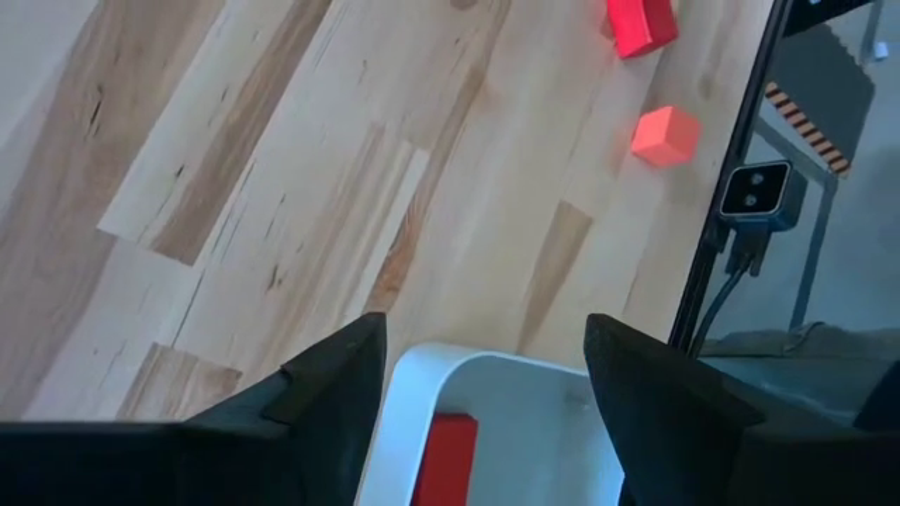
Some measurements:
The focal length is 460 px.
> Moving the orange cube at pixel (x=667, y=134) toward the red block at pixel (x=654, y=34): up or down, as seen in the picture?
up
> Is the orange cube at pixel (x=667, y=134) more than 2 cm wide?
yes
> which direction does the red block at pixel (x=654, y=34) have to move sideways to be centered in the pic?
left
